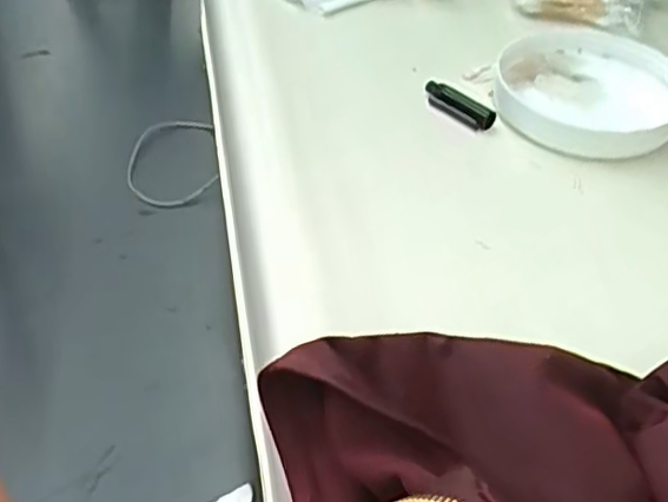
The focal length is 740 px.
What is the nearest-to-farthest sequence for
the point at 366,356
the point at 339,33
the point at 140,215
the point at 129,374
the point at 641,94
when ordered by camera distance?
the point at 366,356
the point at 641,94
the point at 339,33
the point at 129,374
the point at 140,215

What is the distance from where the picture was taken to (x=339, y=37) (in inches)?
21.82

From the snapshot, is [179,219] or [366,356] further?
[179,219]

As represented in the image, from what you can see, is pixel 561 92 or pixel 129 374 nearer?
pixel 561 92

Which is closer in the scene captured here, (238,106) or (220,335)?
(238,106)

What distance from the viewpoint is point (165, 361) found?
1.348 metres

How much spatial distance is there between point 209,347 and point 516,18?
2.886ft

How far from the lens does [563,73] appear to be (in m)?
0.466

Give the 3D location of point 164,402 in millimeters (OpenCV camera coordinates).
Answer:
(-304, 272, 1326)

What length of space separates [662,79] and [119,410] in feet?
3.852

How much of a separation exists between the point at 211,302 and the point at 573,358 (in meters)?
1.032

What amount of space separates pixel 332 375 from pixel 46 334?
1377 millimetres

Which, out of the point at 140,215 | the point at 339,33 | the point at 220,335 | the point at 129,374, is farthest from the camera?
the point at 140,215

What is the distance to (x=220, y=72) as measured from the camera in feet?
1.952

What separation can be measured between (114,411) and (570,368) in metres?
1.242

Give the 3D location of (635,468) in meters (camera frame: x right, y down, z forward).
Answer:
(0.089, 0.064, 0.217)

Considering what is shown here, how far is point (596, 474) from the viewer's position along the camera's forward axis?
216 millimetres

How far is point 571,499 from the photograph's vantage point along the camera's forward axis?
214 mm

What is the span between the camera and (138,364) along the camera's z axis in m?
1.386

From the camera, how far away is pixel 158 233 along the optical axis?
4.883 ft

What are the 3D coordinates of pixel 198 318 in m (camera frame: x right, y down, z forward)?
(-0.236, 0.118, 1.290)

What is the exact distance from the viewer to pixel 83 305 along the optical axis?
1451 mm

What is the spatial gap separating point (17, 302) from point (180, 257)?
0.354m
